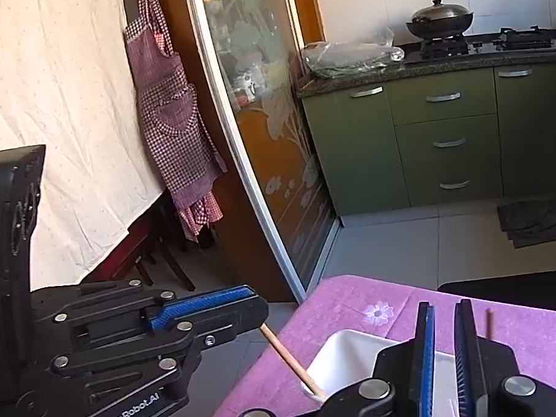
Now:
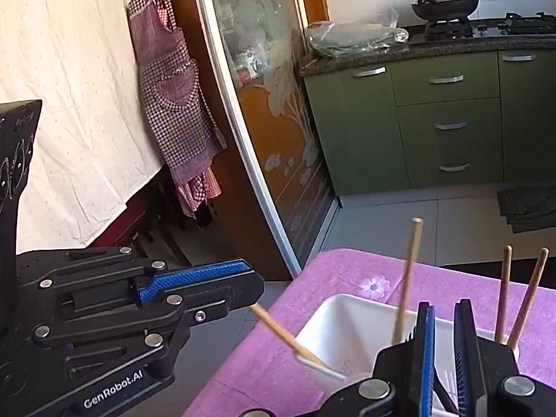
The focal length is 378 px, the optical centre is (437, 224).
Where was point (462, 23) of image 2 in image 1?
[457, 40]
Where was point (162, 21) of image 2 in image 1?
[159, 46]
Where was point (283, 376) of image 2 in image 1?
[291, 403]
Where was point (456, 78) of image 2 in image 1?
[453, 95]
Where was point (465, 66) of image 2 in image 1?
[461, 83]
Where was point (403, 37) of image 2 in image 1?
[399, 55]
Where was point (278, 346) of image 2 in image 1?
[285, 373]
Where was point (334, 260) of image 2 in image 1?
[337, 287]
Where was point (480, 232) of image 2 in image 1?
[482, 249]
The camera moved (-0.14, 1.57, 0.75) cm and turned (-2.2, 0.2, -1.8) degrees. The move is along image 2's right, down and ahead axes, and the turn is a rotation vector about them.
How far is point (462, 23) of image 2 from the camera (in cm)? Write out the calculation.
Match in image 1: (457, 40)
Lens distortion: too large to triangulate
Depth ≈ 162.8 cm
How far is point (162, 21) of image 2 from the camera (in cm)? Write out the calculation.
Match in image 1: (159, 46)
Lens distortion: too large to triangulate
Depth ≈ 83.4 cm
